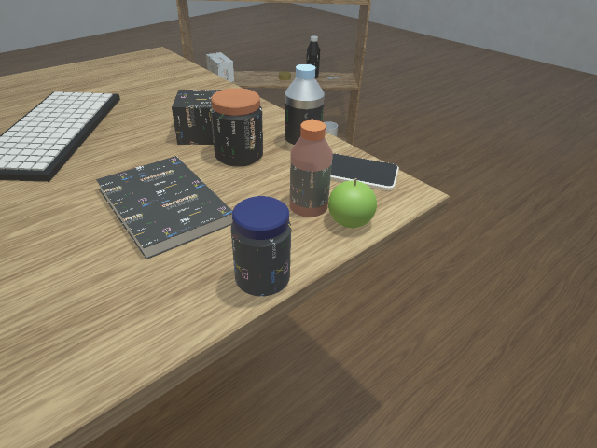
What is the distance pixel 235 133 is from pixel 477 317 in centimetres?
93.4

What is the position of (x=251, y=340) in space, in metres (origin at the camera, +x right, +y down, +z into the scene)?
(-0.125, 0.308, 1.137)

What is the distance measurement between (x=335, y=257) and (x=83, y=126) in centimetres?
50.7

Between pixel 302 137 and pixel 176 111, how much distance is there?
0.267m

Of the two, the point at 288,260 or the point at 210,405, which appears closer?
the point at 288,260

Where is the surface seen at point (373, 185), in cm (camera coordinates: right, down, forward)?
(11.0, -5.7, 63.0)

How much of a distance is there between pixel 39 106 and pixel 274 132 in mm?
432

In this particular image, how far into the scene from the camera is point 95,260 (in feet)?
1.629

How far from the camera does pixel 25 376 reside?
1.245 feet

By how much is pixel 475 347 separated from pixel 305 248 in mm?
827

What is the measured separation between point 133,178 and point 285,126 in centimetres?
25.1

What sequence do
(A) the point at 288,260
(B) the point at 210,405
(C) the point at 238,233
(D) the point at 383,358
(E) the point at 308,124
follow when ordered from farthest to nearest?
(D) the point at 383,358 > (B) the point at 210,405 > (E) the point at 308,124 > (A) the point at 288,260 > (C) the point at 238,233

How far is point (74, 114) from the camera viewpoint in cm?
76.0

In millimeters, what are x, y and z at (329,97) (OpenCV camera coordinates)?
(179, -725, 2457)

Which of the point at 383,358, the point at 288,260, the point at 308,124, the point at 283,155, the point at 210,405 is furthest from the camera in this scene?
the point at 383,358

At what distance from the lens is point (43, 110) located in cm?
77.3

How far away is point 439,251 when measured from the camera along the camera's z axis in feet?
4.725

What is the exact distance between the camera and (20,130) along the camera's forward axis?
0.707m

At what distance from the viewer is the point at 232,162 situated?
660mm

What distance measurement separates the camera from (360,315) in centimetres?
121.6

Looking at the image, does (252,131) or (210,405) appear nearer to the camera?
(252,131)

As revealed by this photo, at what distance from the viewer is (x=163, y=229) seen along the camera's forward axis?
517 mm
